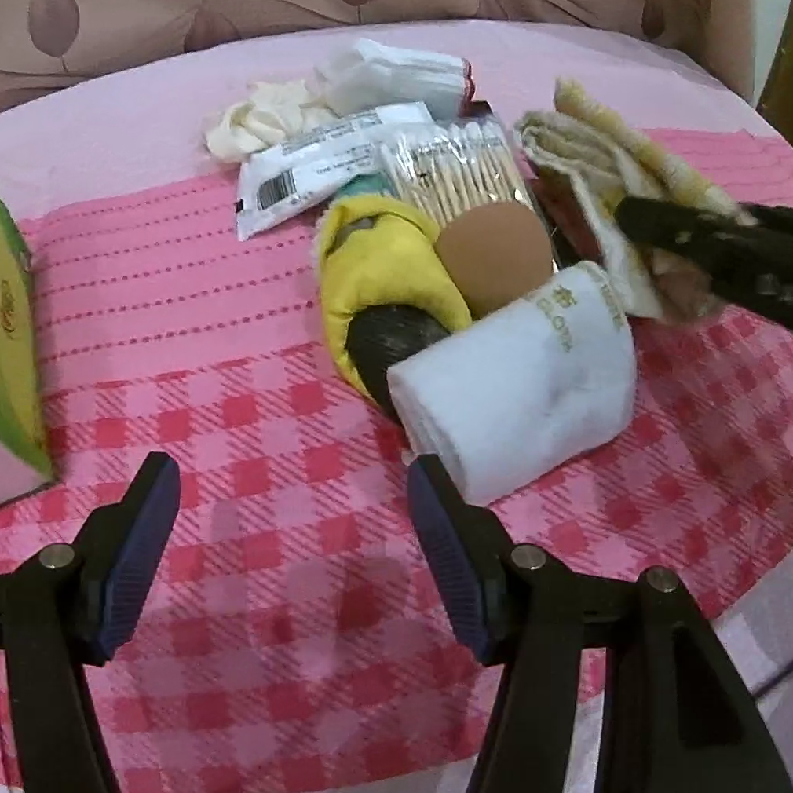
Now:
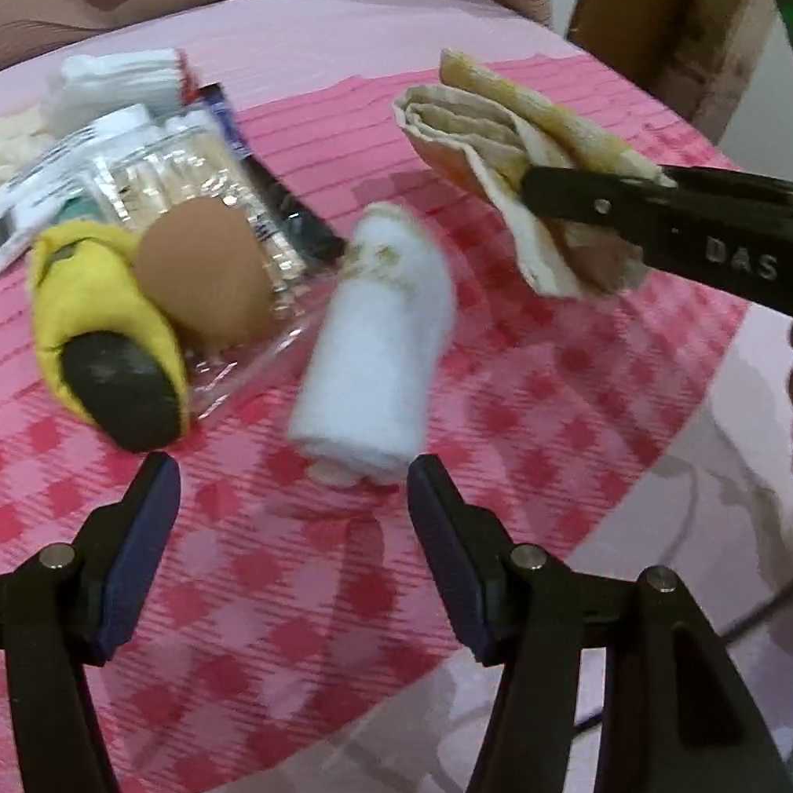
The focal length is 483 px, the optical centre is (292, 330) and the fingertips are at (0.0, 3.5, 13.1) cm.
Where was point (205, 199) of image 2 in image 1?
[515, 204]
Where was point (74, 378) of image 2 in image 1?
[357, 346]
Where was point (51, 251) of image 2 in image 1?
[347, 219]
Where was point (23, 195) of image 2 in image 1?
[303, 161]
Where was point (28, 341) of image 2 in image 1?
[300, 302]
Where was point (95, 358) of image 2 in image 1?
[390, 330]
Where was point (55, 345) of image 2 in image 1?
[348, 310]
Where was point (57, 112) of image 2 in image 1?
[344, 89]
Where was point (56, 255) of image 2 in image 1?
[354, 224]
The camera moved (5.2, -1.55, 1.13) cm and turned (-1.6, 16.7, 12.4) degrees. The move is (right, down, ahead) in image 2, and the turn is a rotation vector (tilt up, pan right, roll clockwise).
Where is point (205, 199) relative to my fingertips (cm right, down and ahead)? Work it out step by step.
In image 1: (515, 204)
Lens distortion: too large to triangulate
Depth by eye ≈ 15.7 cm
Right of the camera ≈ -2.9 cm
Down from the camera ≈ -4.5 cm
Offset = (right, down, depth) − fingertips = (-2.9, -4.5, 15.7) − (0.0, 3.5, 13.1) = (-2.9, -8.0, 2.6) cm
If I closed now, would that point be between the fingertips? no
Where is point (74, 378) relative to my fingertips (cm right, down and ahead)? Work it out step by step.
In image 1: (357, 346)
Lens distortion: too large to triangulate
Depth by eye ≈ 15.0 cm
Right of the camera ≈ -7.3 cm
Down from the camera ≈ 1.6 cm
Offset = (right, down, depth) − fingertips = (-7.3, 1.6, 15.0) − (0.0, 3.5, 13.1) = (-7.3, -1.9, 1.9) cm
If I closed now, would that point be between the fingertips? no
